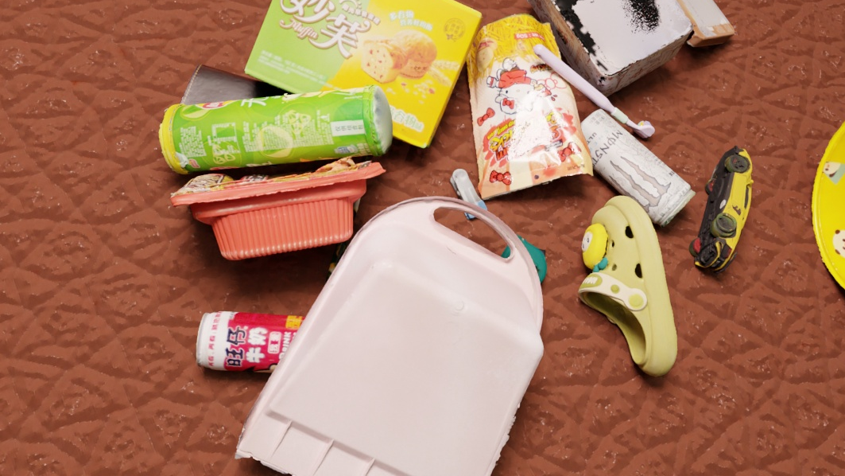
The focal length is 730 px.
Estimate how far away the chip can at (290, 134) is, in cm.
73.0
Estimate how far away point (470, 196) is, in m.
0.79
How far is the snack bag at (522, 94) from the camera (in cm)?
83.6
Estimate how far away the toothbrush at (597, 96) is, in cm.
83.8
